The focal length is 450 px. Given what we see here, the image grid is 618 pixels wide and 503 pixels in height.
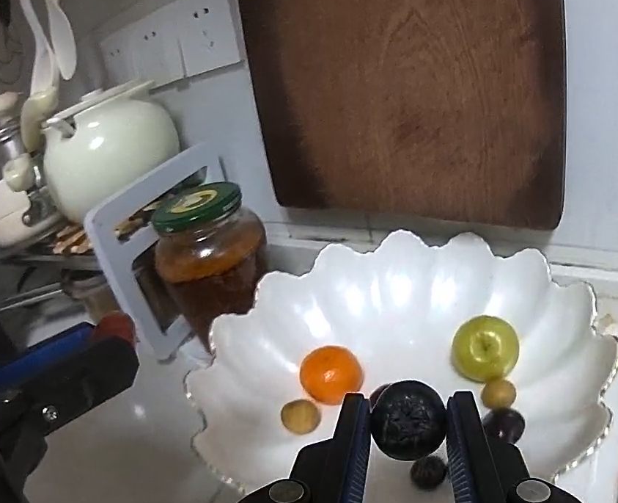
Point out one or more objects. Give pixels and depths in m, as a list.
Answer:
- white scalloped bowl [401,277]: 0.387 m
- round black fruit [407,420]: 0.109 m

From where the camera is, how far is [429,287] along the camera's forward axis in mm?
380

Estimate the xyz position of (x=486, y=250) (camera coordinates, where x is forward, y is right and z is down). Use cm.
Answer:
(35.6, 14.7, -0.2)

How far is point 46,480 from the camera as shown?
0.32m

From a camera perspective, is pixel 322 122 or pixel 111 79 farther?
pixel 111 79

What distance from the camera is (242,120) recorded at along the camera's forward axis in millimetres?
462

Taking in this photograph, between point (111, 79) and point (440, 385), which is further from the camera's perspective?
point (111, 79)

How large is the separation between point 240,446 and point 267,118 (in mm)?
278

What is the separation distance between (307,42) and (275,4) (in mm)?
47

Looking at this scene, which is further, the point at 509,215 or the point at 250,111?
the point at 250,111

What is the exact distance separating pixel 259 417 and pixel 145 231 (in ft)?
0.66

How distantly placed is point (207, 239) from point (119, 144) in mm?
152

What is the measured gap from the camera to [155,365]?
1.435ft

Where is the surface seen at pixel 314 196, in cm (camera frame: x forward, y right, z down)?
(41.5, 0.5, -5.0)

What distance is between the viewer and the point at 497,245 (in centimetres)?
36.6

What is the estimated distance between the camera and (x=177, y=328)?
439 millimetres

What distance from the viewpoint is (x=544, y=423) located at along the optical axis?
0.24 metres

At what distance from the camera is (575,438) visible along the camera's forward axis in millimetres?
198
